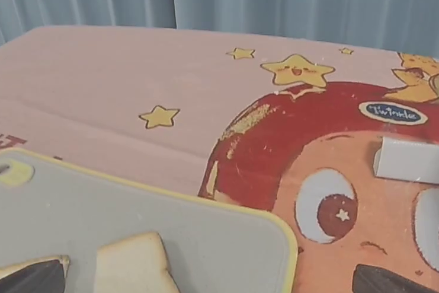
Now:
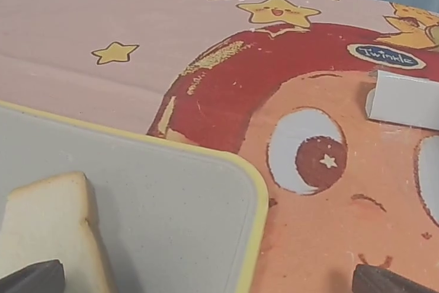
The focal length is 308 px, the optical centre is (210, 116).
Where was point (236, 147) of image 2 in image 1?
[270, 206]
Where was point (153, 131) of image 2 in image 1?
[203, 193]
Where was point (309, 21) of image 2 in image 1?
[325, 80]
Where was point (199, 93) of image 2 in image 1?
[236, 157]
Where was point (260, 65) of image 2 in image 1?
[285, 129]
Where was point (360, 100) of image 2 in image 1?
[369, 159]
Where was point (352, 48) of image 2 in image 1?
[363, 107]
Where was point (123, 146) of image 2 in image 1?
[181, 206]
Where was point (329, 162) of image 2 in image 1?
[343, 215]
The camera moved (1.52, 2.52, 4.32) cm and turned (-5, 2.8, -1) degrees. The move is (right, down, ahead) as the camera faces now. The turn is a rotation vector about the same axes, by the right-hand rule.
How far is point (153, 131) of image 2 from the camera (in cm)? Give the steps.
In image 1: (203, 193)
Lens distortion: small
Corrected for the turn = (203, 193) rotated by (5, -2.8, 1) degrees = (187, 165)
Shift in x = 187 - 153 = 34 px
Pixels from centre = 187 - 210 = -23 px
Depth = (focal length * move right - pixels from centre * move ahead) / shift = (308 * 1.52 - (-23) * 4.32) / 34 = (468.16 - (-99.36)) / 34 = 567.52 / 34 = 16.7 cm
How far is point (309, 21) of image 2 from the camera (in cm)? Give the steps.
In image 1: (325, 80)
Lens distortion: too large to triangulate
Depth by eye ~ 28.0 cm
